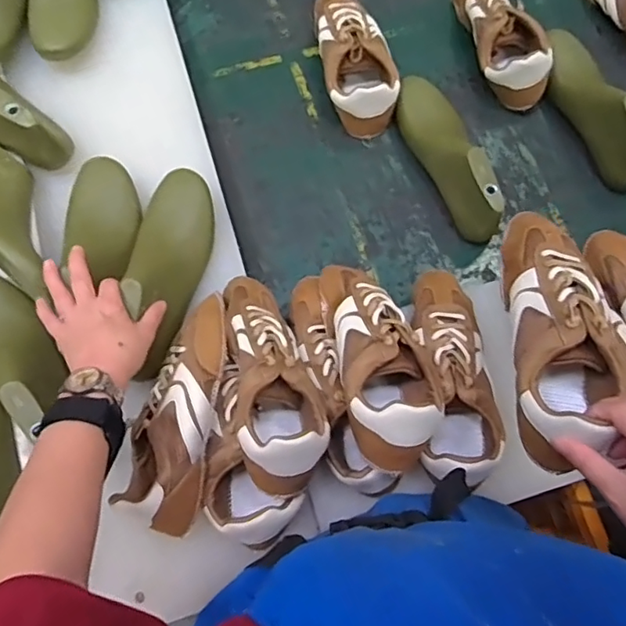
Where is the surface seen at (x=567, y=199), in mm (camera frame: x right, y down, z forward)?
(365, -163, 780)

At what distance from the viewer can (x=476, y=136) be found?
76.5 cm

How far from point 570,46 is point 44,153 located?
0.707 m

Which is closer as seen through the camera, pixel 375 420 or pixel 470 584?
pixel 470 584

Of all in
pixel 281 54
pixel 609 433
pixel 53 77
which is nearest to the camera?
pixel 609 433

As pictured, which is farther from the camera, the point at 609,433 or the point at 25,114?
the point at 25,114

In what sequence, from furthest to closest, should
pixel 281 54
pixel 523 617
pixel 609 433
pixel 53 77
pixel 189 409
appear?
pixel 281 54 → pixel 53 77 → pixel 189 409 → pixel 609 433 → pixel 523 617

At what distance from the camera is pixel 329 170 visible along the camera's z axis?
0.746 m

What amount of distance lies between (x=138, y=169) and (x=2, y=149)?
16.1cm

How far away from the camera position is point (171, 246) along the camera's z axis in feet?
1.942

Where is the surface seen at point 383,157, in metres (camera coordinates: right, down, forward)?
(0.099, -0.216, 0.759)

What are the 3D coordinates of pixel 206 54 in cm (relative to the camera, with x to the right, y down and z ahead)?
(-15.3, -37.4, 78.8)

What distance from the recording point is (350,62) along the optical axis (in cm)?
74.0

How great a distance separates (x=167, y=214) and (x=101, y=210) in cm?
8.1

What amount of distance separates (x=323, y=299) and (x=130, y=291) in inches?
8.03

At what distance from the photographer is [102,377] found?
0.468 m

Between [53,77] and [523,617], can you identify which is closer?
[523,617]

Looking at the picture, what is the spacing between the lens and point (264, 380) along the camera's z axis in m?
0.500

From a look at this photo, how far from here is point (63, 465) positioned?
0.401 metres

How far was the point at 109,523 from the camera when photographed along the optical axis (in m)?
0.559

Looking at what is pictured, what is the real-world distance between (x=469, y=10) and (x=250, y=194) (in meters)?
0.410

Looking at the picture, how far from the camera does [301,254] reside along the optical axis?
2.329ft

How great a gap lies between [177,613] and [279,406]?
234 mm
